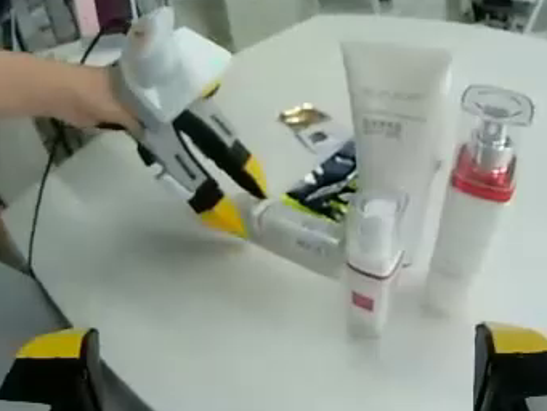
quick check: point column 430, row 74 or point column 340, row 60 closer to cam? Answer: Point column 430, row 74.
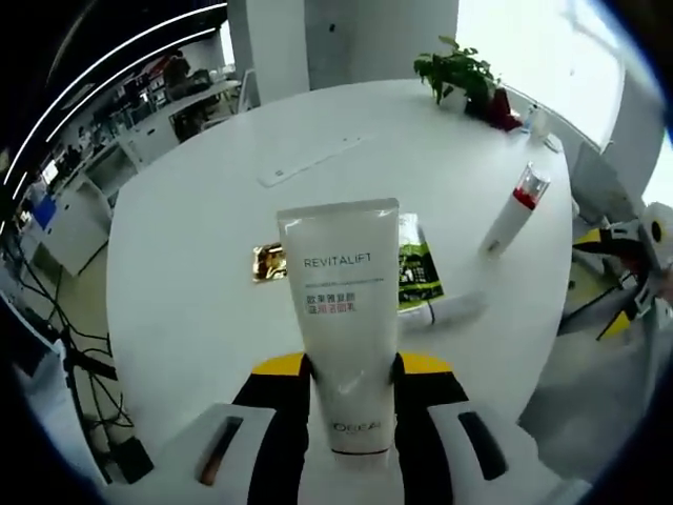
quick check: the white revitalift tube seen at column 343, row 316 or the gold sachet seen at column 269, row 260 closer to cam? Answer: The white revitalift tube.
